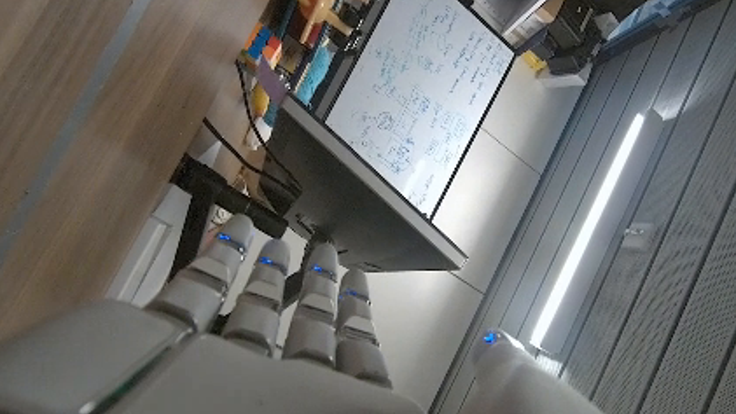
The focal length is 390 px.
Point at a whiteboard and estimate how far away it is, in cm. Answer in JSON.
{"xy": [427, 74], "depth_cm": 207.4}
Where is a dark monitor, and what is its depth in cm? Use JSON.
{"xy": [350, 207], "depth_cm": 67.3}
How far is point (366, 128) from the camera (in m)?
2.030
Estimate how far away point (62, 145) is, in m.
0.269
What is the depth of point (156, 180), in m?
0.470
